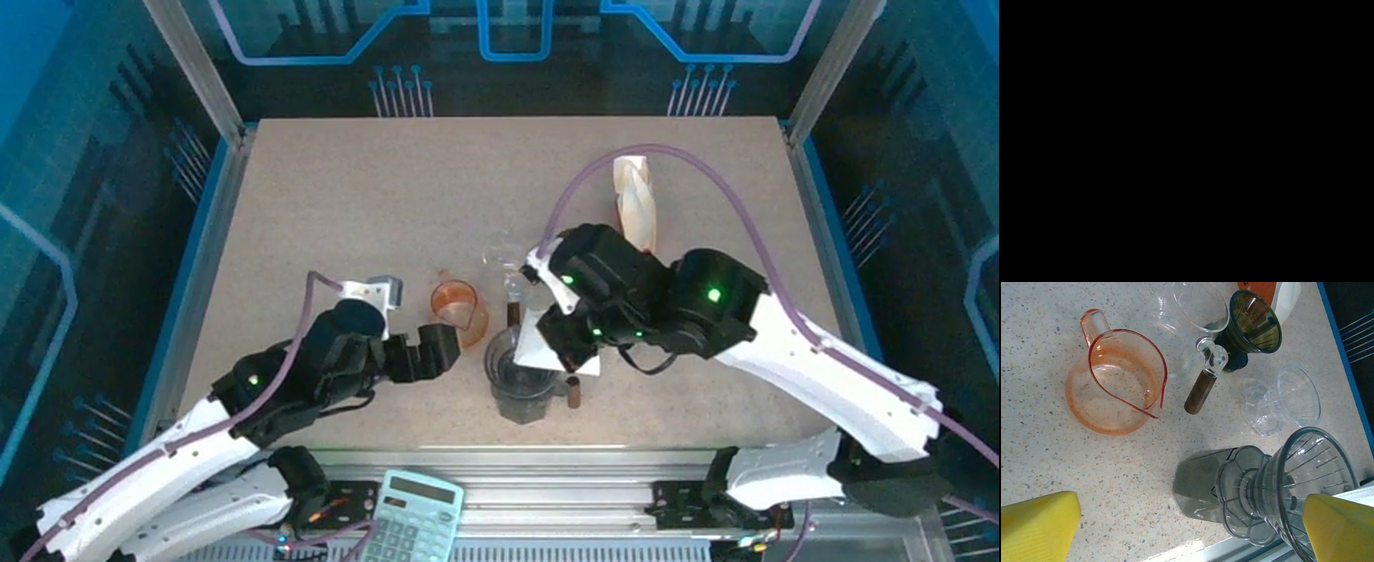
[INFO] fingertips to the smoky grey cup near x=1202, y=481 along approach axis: 12 centimeters.
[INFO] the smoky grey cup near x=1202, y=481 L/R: Right.
